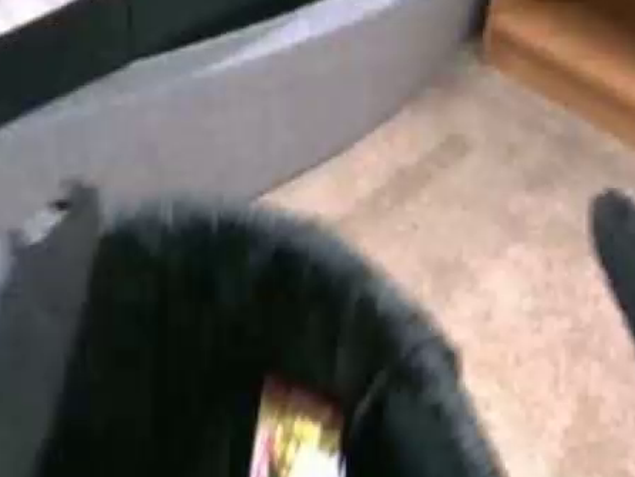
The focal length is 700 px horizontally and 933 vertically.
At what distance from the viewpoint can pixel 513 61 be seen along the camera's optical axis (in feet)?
4.098

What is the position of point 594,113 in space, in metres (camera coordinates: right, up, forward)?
(0.465, 0.158, 1.175)

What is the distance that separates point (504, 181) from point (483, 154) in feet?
0.194

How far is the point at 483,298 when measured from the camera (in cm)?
90.0

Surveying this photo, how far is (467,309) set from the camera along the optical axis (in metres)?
0.882

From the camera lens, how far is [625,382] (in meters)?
0.829

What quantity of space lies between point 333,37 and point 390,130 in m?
0.203

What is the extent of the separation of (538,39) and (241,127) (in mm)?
601

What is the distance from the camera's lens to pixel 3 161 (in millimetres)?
729

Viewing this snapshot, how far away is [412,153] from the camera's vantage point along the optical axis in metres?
1.080

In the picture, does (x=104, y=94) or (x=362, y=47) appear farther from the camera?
(x=362, y=47)

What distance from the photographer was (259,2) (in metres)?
0.893

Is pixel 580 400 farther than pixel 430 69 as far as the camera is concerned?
No

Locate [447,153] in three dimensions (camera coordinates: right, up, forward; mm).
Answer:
(204, 101, 1090)

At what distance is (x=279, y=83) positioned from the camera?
0.917m

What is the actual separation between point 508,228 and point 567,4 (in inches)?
19.78
